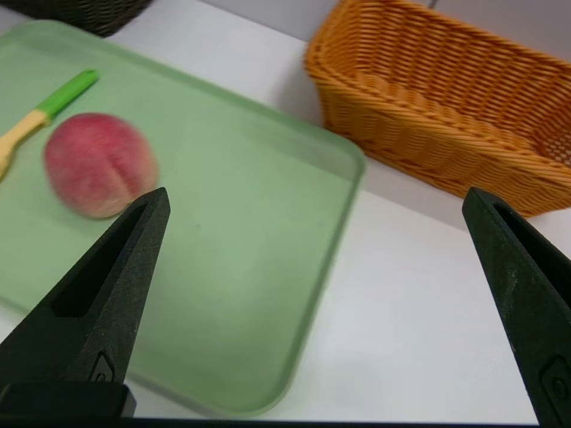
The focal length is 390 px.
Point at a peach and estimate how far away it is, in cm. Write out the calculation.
Location: (100, 163)
Opposite edges: (55, 192), (139, 133)
Size in pixels = √((139 - 55)² + (192 - 133)²) = 103 px
Physical size ≈ 6.8 cm
Depth = focal length × physical size / size in pixels = 390 × 6.8 / 103 = 25.7 cm
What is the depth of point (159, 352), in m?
0.24
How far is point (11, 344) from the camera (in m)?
0.07
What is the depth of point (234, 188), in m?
0.33
